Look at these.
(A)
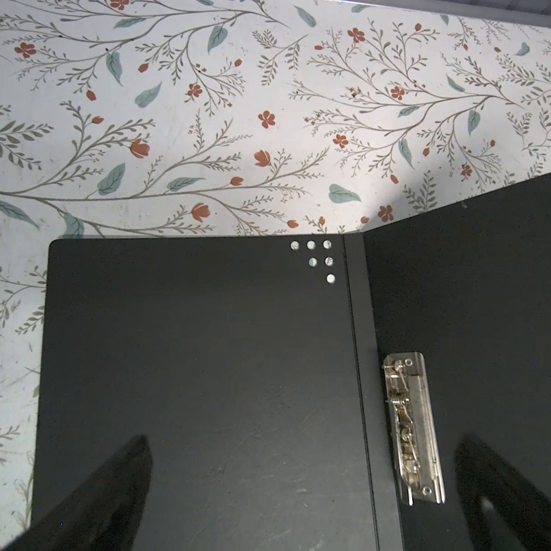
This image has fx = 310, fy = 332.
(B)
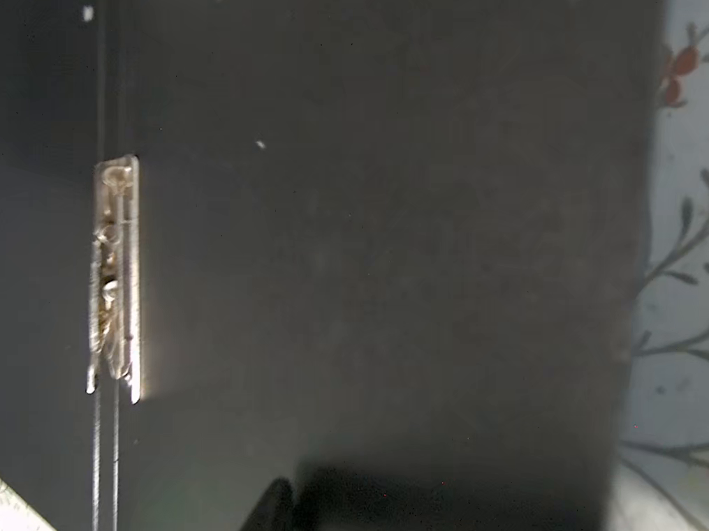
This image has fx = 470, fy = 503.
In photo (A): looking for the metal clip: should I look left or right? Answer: Right
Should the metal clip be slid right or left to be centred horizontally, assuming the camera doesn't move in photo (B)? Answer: Right
